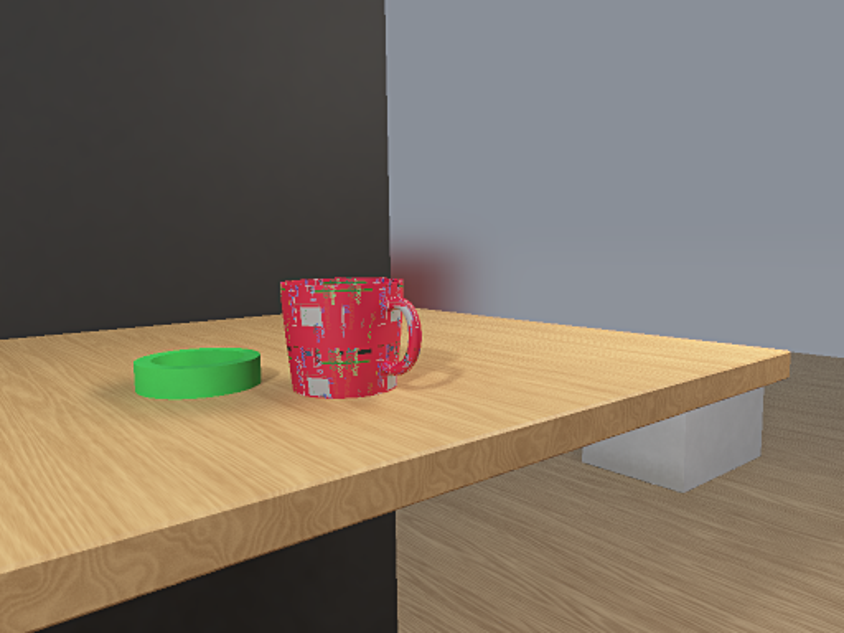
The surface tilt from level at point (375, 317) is 86 deg.
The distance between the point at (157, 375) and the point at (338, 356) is 0.144 m.
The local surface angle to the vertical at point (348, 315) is 4 deg.
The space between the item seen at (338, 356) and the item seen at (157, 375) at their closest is 0.030 m.
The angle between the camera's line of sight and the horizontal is 7 deg.
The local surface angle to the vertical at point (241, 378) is 0 deg.
